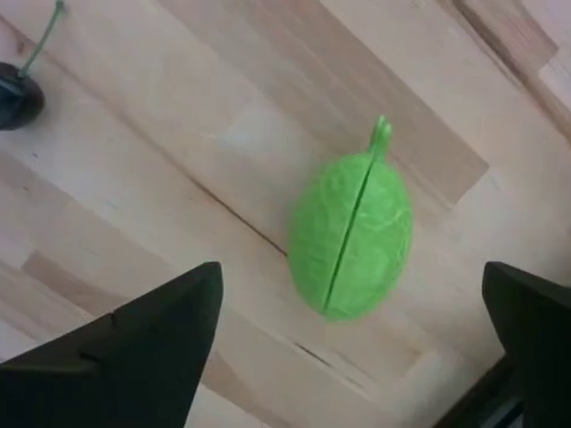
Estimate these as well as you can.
Does a leftward nudge carry the dark cherry at [2, 96] away from the centre or toward the centre of the image?
Away from the centre.

If a wiper moved leftward across the whole photo, which would it pass later, the green lime-like fruit at [351, 232] or the dark cherry at [2, 96]?
The dark cherry.

